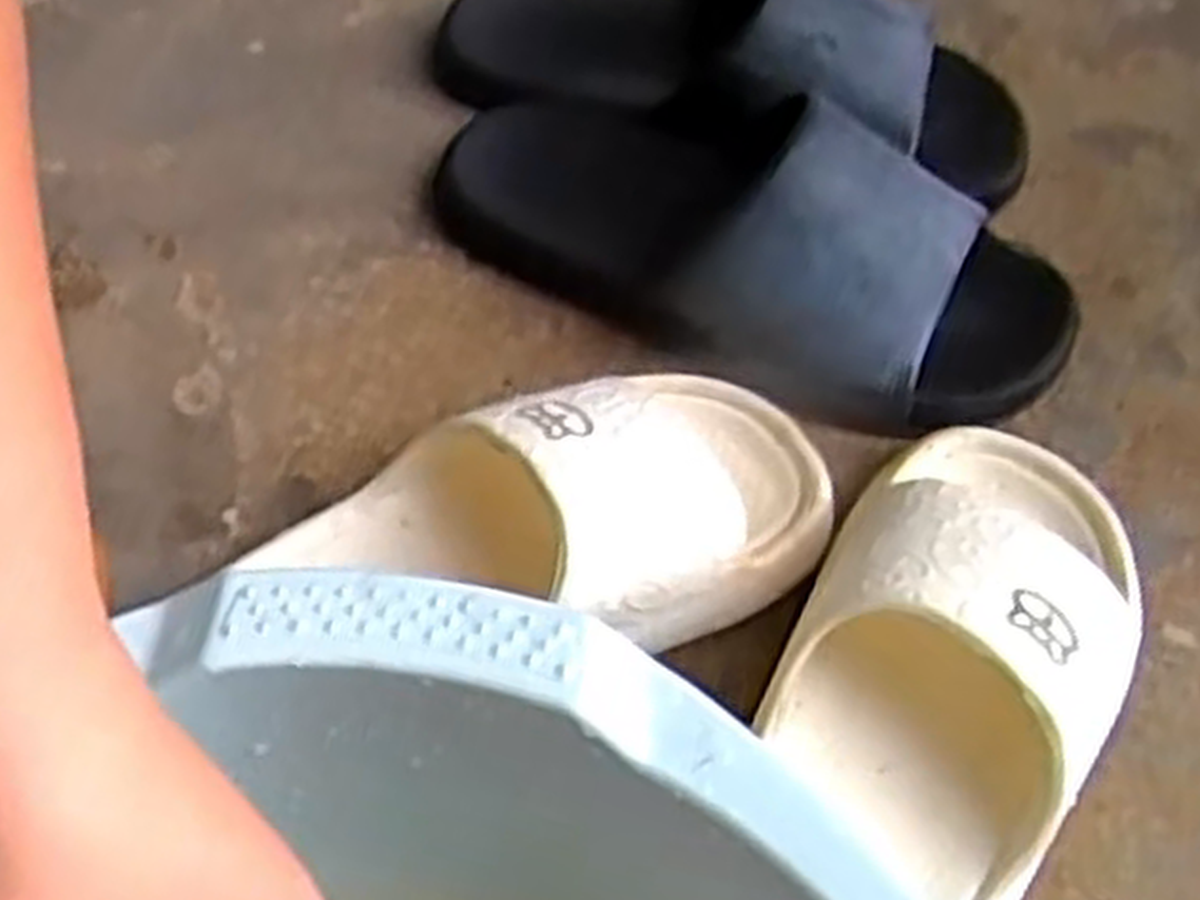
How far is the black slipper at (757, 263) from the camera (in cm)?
57.2
